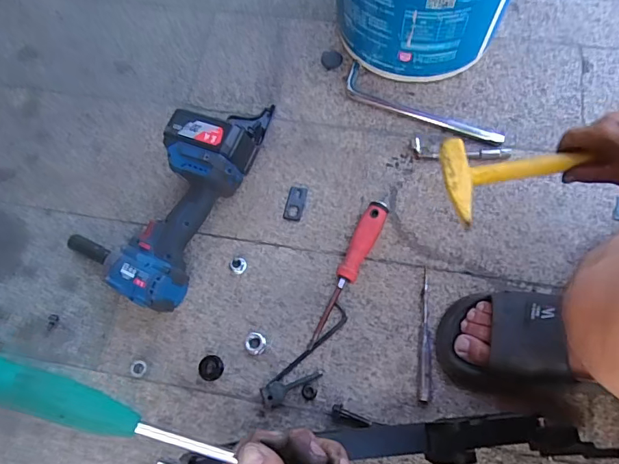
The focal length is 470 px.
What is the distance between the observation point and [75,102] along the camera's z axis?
0.736m

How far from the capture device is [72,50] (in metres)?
0.774

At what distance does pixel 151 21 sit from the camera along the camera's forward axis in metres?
0.786

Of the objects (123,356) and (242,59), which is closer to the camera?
(123,356)

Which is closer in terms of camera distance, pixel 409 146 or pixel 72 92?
pixel 409 146

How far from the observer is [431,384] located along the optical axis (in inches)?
21.88

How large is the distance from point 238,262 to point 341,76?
0.332 m

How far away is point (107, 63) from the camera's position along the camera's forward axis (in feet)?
2.490

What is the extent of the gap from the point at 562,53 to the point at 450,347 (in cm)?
49.6

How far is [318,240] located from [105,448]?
36.4cm

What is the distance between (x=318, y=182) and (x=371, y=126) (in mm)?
118

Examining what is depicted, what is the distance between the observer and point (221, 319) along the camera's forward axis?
600 millimetres

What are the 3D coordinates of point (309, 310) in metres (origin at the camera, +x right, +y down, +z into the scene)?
(0.001, 0.101, 0.597)

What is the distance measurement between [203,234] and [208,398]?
0.710ft

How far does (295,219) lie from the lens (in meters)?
0.646

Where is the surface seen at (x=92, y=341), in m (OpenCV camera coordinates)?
(-0.279, 0.141, 0.599)

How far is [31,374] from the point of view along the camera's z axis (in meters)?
0.276

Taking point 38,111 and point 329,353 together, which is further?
point 38,111

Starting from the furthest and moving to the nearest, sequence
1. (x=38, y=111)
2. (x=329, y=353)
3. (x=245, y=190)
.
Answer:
1. (x=38, y=111)
2. (x=245, y=190)
3. (x=329, y=353)

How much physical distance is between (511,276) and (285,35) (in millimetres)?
508

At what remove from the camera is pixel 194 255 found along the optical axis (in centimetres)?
63.6

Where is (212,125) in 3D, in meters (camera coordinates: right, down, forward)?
(-0.121, -0.133, 0.582)

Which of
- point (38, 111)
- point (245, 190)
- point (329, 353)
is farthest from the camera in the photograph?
point (38, 111)
